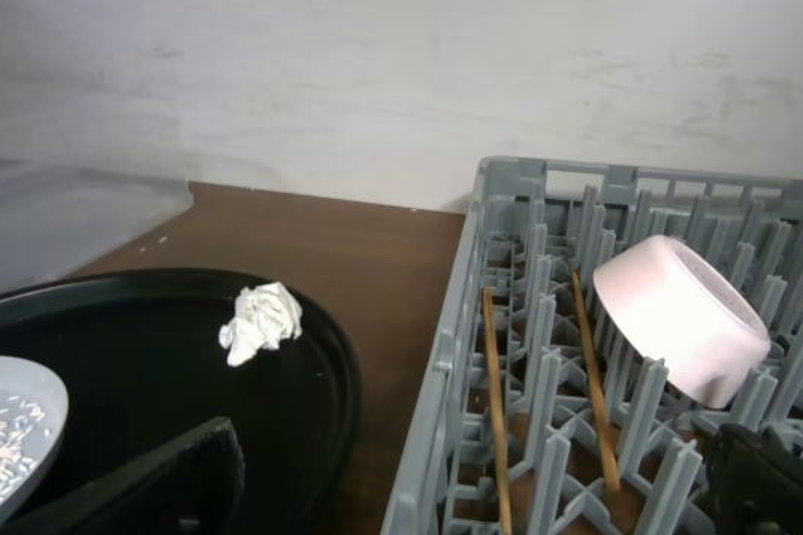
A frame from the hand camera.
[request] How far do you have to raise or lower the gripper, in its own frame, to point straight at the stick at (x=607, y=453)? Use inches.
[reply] 5.8 down
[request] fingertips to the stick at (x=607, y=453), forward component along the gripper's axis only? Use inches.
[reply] 5.7
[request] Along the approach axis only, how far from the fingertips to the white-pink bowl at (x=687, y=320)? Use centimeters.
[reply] 16.8
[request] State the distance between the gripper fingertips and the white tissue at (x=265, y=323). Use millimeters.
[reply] 320
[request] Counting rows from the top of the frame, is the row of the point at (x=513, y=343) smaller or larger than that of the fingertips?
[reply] smaller
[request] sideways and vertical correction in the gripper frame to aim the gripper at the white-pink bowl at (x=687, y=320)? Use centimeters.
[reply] 12.4 to the right and 7.1 down
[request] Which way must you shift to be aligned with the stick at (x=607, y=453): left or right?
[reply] right
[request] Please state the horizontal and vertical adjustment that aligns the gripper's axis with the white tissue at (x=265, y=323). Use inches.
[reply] 6.2 to the left and 4.9 down
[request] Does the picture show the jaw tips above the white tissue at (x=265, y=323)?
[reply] no
